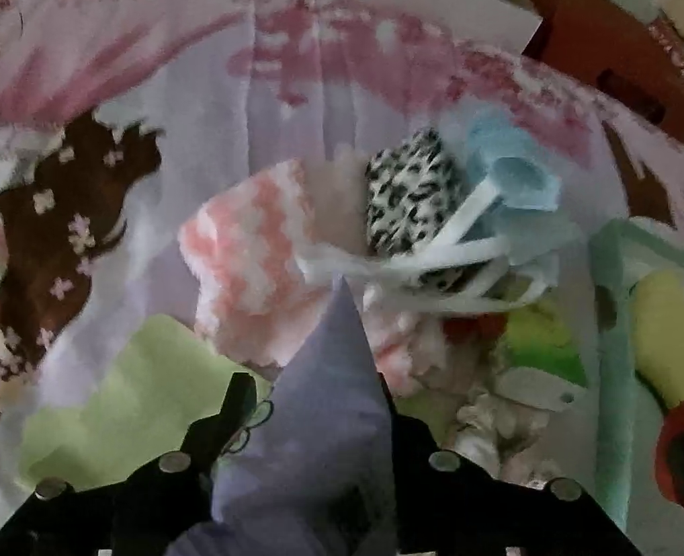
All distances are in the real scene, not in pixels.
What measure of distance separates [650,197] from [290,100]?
32.9 centimetres

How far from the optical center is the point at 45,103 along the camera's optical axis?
0.190m

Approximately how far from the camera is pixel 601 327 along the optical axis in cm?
21.9

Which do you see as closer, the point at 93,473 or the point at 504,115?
the point at 93,473

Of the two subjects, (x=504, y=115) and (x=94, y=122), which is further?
(x=504, y=115)

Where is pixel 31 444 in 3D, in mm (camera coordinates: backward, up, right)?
(-125, -70, -126)

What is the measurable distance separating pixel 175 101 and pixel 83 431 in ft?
0.601

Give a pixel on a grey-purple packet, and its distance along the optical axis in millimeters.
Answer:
[306, 488], 68 millimeters

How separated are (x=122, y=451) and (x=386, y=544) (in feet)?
0.385

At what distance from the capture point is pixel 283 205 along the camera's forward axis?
15.3 centimetres

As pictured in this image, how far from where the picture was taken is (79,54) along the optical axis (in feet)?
0.694

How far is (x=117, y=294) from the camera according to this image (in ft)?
0.528

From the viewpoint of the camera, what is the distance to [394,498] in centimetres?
7.3

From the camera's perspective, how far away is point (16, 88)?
0.188 metres

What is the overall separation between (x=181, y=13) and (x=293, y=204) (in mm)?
219

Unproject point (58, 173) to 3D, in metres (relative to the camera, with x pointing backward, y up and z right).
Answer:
(-0.175, 0.056, -0.148)

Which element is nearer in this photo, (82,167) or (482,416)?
(482,416)

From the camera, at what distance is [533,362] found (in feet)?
0.493
